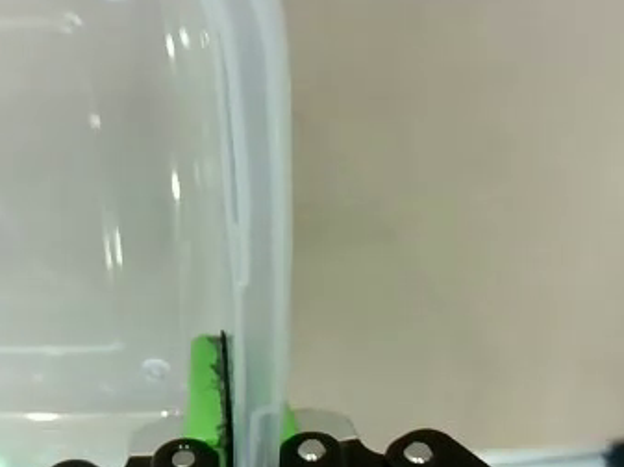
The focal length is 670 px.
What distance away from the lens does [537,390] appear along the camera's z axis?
0.304 meters

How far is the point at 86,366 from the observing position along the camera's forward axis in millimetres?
217

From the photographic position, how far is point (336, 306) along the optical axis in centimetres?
27.2

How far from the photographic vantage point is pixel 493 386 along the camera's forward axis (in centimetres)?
30.1

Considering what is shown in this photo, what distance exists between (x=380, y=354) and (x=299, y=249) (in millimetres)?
65

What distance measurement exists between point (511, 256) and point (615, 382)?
0.103 metres

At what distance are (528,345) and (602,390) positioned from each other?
5.8 cm

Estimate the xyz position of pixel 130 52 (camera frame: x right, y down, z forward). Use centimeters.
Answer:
(-5.0, -5.1, 18.0)

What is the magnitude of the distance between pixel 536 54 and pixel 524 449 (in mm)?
202

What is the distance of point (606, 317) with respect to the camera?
0.938 feet

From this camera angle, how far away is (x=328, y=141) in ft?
0.777

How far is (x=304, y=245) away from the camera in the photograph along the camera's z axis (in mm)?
256

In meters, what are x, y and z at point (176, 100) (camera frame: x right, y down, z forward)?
(-0.038, -0.038, 0.188)

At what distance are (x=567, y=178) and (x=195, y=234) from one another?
0.144 metres

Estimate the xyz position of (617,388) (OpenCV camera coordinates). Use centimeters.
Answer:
(15.5, 7.6, 30.9)

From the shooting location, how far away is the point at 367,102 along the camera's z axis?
23.0cm

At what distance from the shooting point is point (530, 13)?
0.217 m
